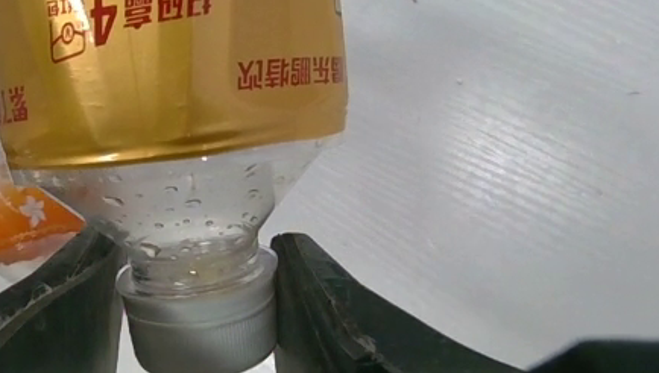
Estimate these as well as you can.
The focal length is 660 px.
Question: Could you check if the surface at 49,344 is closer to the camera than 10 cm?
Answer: Yes.

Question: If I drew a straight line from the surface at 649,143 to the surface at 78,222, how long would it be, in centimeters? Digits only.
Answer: 27

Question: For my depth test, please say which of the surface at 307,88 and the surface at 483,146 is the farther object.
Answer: surface at 483,146

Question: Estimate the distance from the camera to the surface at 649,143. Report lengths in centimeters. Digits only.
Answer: 31

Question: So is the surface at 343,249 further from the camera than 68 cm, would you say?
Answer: No.

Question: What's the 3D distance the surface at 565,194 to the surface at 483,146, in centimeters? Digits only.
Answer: 4

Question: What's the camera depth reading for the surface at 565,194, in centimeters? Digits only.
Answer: 32

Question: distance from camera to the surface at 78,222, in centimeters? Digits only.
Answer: 33

